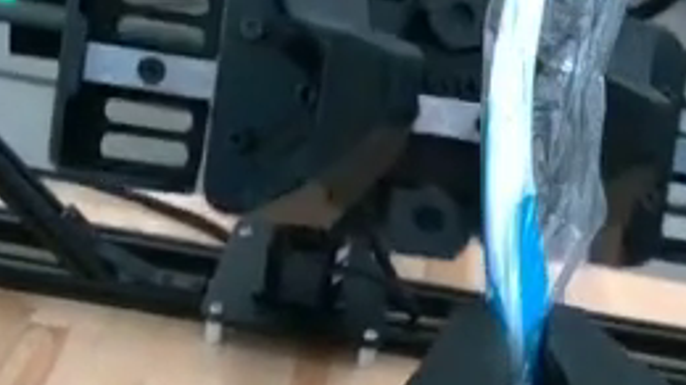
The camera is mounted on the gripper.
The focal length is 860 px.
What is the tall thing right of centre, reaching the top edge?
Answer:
A blue and white item in clear plastic
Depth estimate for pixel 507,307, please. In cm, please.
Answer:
From where the picture was taken, pixel 507,307 is about 9.7 cm away.
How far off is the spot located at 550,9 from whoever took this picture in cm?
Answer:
The camera is separated from the spot located at 550,9 by 10.7 cm.
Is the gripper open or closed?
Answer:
Closed on an item
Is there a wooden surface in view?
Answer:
Yes, a light wooden surface is visible.
